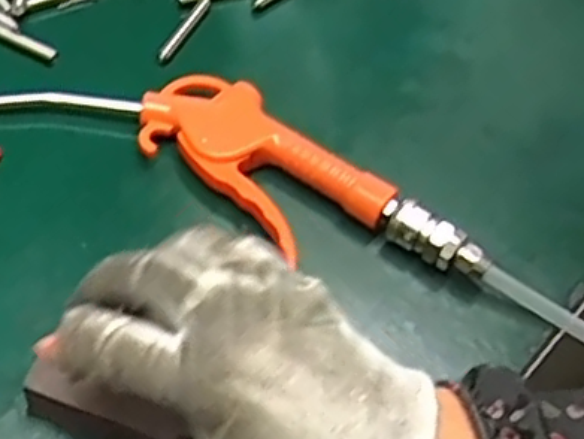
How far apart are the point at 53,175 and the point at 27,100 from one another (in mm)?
45

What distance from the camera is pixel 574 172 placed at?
0.498 metres

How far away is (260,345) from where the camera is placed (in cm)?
29.0

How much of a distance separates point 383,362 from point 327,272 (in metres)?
0.120

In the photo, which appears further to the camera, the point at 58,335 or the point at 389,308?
the point at 389,308

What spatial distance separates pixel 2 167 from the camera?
450mm

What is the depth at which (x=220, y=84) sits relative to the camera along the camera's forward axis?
1.595 ft

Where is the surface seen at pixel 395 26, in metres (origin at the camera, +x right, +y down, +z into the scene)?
(0.064, -0.121, 0.554)

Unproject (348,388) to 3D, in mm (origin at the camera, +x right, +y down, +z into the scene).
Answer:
(19, 56, 300)

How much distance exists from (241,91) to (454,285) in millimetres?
151

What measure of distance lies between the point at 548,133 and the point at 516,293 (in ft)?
0.403

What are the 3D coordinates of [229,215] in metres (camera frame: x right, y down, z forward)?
(-0.032, -0.002, 0.452)

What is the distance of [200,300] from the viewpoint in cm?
29.7

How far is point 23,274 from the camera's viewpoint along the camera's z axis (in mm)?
420

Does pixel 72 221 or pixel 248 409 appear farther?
pixel 72 221

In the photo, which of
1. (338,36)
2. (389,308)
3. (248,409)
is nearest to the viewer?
(248,409)

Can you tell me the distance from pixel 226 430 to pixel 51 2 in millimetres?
335

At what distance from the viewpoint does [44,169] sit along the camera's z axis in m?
0.458

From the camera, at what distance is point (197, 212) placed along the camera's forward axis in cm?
45.3

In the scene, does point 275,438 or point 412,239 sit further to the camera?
point 412,239

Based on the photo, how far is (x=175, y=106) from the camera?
46.5 centimetres

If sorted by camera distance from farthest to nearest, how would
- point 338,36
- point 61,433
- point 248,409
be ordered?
1. point 338,36
2. point 61,433
3. point 248,409

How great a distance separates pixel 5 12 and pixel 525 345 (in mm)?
342
